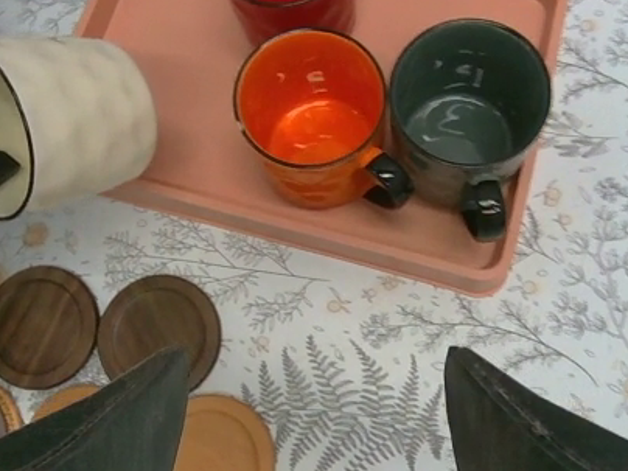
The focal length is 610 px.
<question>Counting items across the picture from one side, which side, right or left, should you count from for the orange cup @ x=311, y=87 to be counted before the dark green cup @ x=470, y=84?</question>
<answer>left</answer>
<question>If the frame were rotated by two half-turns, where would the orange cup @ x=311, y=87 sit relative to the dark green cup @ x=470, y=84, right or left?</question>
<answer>left</answer>
